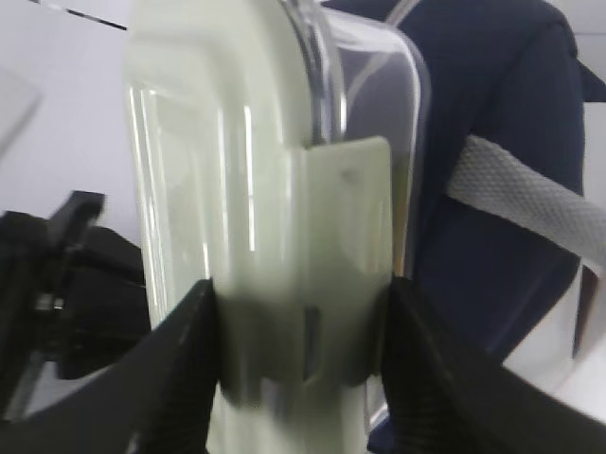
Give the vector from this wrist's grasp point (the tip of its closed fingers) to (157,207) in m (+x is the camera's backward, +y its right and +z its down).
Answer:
(-0.009, -0.040, -0.026)

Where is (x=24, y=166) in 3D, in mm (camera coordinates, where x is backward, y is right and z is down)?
(-576, -346, -53)

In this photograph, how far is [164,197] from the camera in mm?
125

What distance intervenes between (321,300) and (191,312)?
0.027 meters

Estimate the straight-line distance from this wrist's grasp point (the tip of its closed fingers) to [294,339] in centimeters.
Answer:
2.8

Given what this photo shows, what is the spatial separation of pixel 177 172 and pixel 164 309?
5.3 centimetres

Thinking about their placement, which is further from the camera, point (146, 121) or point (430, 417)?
point (146, 121)

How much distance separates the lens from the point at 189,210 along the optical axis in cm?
11.4

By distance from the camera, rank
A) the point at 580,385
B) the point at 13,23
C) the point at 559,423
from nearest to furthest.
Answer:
the point at 559,423 < the point at 580,385 < the point at 13,23

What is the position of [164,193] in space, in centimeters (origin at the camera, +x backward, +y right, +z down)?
(-12.4, -3.8, -0.4)

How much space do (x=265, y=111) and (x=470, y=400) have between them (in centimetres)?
5.8

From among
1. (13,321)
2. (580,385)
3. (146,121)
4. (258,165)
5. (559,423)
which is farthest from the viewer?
(580,385)

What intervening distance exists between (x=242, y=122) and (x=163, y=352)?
44 millimetres

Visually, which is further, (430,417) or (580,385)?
(580,385)

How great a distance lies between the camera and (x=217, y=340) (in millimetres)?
104

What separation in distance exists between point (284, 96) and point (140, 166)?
65mm

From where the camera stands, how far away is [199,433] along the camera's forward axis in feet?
0.301

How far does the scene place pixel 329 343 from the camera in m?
0.095

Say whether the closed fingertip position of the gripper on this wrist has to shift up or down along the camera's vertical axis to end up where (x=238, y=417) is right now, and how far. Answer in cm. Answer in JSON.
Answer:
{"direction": "down", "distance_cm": 2.4}

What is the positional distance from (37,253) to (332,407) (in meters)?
0.166

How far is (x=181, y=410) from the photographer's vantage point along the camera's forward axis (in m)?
0.078

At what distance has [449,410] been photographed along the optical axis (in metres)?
0.068

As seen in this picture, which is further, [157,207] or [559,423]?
[157,207]

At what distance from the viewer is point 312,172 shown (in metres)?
0.083

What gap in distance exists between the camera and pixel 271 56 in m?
0.085

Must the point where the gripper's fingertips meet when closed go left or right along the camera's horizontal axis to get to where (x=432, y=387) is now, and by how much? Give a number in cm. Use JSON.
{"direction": "right", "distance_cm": 2.2}

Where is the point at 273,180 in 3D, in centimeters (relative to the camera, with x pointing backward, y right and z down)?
(-8.6, -0.6, -0.5)
